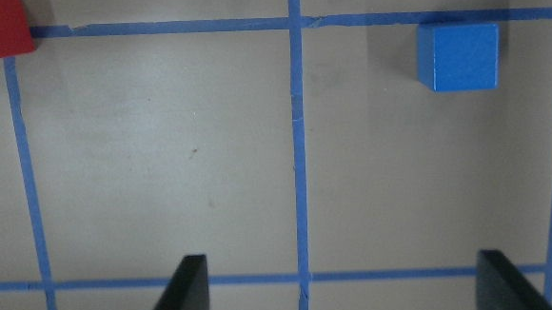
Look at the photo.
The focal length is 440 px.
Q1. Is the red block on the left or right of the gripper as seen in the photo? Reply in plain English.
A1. The lateral correction needed for the red block is to the left.

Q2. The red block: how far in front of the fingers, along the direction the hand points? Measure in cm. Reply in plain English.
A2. To be level with the red block, the gripper must still advance 20.1 centimetres.

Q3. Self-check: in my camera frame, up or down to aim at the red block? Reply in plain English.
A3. As shown by the wrist cam, the gripper reaches the red block in aim by moving up.

